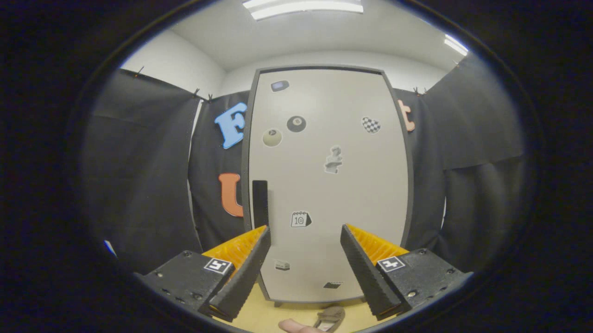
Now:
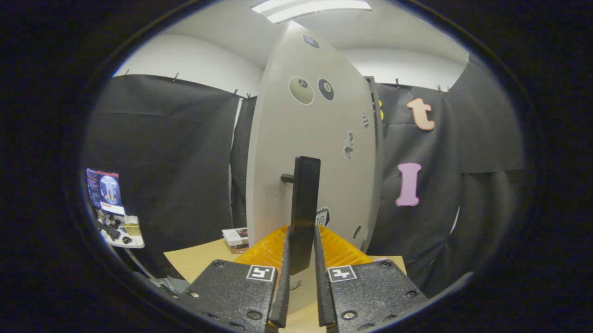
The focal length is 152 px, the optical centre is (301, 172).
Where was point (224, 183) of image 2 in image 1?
[184, 201]
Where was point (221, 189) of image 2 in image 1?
[181, 208]
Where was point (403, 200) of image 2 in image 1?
hidden
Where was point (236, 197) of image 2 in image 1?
[197, 216]
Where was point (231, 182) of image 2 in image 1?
[191, 199]
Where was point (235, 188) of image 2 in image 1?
[196, 206]
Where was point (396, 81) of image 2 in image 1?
hidden
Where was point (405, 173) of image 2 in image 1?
hidden
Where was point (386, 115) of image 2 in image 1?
hidden
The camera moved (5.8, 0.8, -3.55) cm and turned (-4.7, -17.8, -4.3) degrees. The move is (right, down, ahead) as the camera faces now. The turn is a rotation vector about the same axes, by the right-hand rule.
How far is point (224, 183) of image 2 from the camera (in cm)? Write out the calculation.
Match in image 1: (184, 201)
Lens distortion: too large to triangulate
Depth by eye ≈ 114.9 cm
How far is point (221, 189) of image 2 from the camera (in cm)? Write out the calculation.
Match in image 1: (181, 208)
Lens distortion: too large to triangulate
Depth by eye ≈ 112.2 cm
